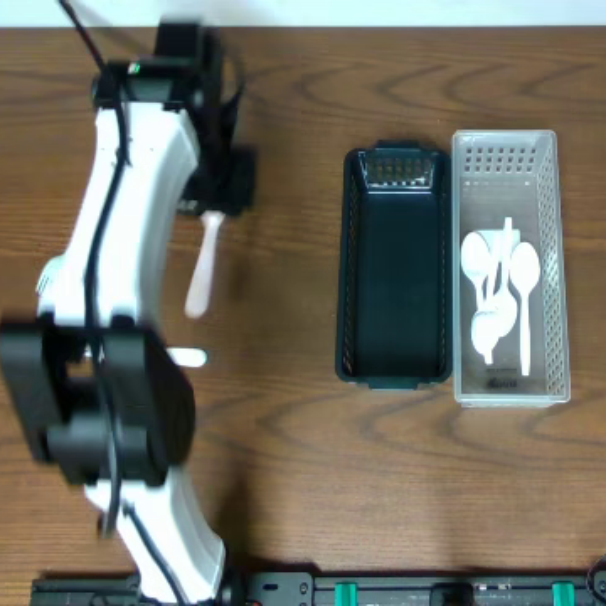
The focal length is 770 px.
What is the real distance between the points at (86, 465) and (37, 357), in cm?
9.1
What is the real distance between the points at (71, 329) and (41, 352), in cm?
2.3
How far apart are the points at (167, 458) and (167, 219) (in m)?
0.166
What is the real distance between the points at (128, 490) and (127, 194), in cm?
20.3
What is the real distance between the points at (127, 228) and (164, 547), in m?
0.254
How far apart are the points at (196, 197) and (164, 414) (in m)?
0.299
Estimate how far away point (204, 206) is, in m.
0.739
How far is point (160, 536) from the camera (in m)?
0.579
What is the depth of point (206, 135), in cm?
60.2
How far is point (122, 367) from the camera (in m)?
0.454
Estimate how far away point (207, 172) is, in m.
0.679
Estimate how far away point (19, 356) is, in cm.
45.3
